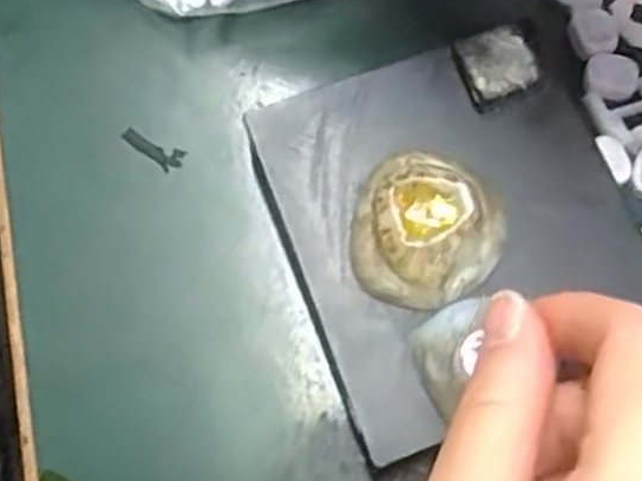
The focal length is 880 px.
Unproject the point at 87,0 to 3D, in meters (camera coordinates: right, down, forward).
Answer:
(-0.077, -0.080, 0.294)

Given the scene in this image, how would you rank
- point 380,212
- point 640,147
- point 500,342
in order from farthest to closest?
point 640,147
point 380,212
point 500,342

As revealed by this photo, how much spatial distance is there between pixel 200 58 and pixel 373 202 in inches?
3.62

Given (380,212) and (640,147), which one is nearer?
(380,212)

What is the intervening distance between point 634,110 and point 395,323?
105mm

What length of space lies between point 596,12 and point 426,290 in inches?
4.70

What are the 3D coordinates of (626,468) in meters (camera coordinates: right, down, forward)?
(0.054, 0.040, 0.157)

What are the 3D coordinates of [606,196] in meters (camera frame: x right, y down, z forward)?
(0.079, -0.012, 0.242)

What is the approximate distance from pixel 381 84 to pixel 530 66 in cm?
4.3

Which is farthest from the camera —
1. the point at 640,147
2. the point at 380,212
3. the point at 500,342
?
the point at 640,147

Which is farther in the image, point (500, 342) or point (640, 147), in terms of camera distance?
point (640, 147)

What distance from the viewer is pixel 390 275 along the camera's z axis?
0.762ft

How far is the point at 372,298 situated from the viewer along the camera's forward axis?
0.772ft

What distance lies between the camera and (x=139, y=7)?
0.29m

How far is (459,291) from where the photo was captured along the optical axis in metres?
0.23

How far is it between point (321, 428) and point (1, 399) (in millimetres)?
239

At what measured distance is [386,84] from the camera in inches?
9.97

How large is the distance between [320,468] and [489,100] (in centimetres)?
11.1

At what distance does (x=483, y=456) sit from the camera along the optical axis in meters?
0.19

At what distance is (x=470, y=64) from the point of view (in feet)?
0.80

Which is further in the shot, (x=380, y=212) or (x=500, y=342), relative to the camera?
(x=380, y=212)

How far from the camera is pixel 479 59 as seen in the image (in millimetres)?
244

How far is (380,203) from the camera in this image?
23.2 cm
